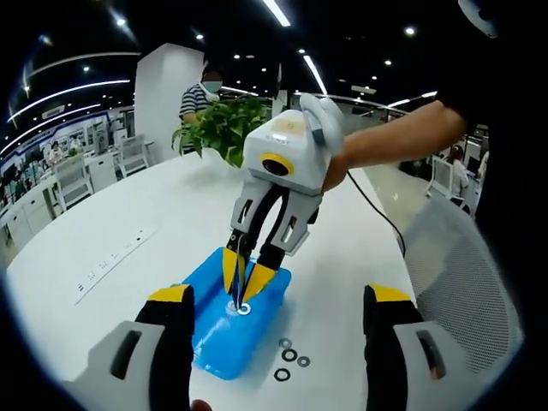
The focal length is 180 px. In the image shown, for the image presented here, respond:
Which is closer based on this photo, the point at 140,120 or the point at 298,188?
the point at 298,188

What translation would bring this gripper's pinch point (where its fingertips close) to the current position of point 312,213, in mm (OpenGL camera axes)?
(30, 52, -59)

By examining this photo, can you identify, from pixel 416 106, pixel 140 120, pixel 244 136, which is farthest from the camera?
pixel 416 106

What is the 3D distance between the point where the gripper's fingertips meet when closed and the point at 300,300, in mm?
162

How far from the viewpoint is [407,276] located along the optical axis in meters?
0.279

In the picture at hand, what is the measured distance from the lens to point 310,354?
0.169 m

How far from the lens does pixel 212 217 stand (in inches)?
17.66

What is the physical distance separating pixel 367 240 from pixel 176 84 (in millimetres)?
3564

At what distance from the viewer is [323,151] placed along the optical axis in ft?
0.477

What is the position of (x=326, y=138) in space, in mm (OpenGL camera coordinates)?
(38, 54, -132)

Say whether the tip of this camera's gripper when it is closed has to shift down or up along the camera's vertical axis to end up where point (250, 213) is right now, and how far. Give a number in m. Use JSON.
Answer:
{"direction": "up", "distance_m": 0.051}

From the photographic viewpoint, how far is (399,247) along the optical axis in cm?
36.6

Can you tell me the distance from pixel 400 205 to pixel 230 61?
4.769m

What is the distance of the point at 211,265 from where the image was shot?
248 millimetres

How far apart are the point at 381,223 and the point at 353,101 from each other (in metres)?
5.815

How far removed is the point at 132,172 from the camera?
1.931m

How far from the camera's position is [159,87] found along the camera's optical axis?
2.072m

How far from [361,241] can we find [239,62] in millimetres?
4880

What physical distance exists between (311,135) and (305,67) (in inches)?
197.16

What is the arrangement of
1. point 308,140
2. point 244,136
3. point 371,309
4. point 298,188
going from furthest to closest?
point 244,136, point 298,188, point 308,140, point 371,309

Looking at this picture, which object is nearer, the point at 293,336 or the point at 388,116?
the point at 293,336

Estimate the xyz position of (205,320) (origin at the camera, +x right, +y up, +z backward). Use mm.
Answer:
(-100, -159, -201)

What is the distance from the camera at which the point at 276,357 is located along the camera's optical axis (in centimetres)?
16.6

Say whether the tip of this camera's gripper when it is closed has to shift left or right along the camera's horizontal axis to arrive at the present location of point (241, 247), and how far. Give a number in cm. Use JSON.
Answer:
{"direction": "left", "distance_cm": 4.0}

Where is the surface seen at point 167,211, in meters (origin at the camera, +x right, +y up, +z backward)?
(-0.318, -0.015, -0.452)

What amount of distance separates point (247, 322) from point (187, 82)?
3.715 meters

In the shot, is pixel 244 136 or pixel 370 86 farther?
pixel 370 86
